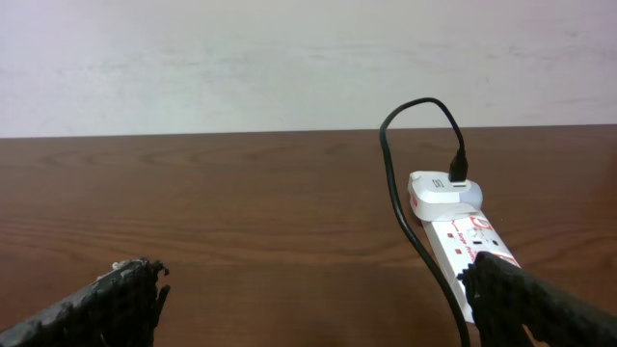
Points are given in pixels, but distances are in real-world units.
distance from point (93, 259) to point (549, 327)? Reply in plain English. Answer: About 41.1 centimeters, straight-line.
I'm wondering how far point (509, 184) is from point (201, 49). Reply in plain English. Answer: That's roughly 53.8 centimeters.
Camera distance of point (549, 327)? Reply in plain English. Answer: Somewhere near 6.5 centimeters.
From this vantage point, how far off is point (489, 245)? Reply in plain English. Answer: 29.7 centimeters, roughly.
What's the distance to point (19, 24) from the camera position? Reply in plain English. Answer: It's roughly 56.1 centimeters from the lens.
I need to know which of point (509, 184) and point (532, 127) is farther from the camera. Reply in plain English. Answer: The more distant is point (532, 127).
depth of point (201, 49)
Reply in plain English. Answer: About 56.1 centimeters from the camera.
